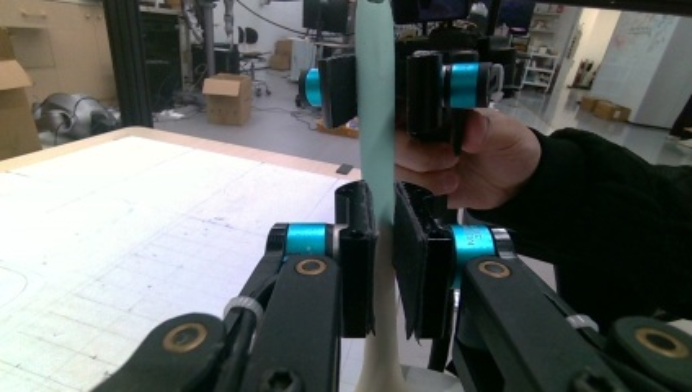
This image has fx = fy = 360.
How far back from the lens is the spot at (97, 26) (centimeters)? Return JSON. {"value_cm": 267.0}
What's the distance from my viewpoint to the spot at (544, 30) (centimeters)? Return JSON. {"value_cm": 423.4}
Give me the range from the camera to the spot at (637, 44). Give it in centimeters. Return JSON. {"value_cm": 358.8}
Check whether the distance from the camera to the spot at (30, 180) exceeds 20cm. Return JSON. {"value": true}
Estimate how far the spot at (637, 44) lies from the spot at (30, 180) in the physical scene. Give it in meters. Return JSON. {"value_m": 4.854}
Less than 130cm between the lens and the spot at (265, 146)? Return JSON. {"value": false}
